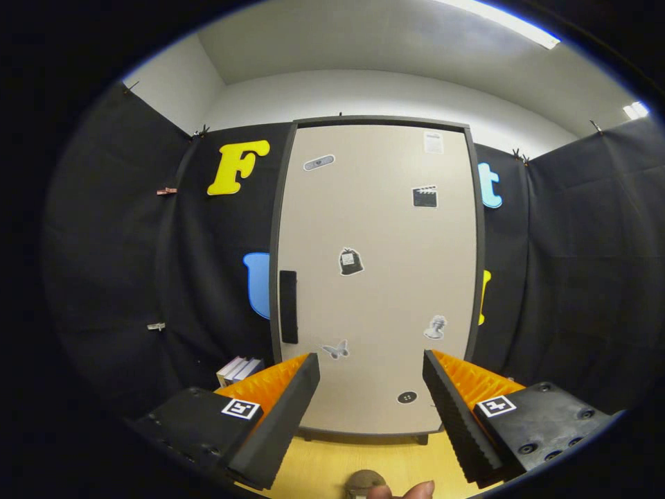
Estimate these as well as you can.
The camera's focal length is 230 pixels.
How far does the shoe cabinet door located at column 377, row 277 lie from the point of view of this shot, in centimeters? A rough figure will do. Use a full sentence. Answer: From the viewpoint of this photo, the shoe cabinet door located at column 377, row 277 is 37 centimeters away.
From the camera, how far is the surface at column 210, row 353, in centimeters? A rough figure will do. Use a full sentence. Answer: Along the camera's viewing axis, the surface at column 210, row 353 is 83 centimeters out.
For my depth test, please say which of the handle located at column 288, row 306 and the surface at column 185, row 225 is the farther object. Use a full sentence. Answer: Looking at the handle located at column 288, row 306 and the surface at column 185, row 225, the one further back is the surface at column 185, row 225.
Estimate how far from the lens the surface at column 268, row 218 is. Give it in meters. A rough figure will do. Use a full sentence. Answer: From where the picture was taken, the surface at column 268, row 218 is about 0.91 meters away.
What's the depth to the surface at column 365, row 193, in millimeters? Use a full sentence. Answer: The surface at column 365, row 193 lies at roughly 389 millimeters from the camera.
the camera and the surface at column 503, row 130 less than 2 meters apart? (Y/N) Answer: Y
